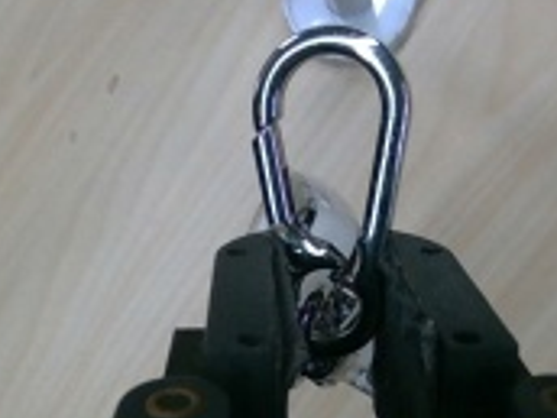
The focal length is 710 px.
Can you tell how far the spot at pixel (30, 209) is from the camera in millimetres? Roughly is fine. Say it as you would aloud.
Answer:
three hundred fifty-four millimetres
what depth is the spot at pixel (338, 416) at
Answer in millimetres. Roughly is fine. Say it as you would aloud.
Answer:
three hundred twenty-seven millimetres
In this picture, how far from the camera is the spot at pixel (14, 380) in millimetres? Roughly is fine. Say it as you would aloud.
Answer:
three hundred fifty-seven millimetres
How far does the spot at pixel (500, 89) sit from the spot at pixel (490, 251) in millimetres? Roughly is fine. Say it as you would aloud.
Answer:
seventy-two millimetres
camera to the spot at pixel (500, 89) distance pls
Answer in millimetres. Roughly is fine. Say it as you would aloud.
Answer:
three hundred fourteen millimetres
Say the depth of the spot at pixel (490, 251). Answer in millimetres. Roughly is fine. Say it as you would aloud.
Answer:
three hundred fifteen millimetres
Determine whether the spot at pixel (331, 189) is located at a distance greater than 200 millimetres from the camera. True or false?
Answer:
true
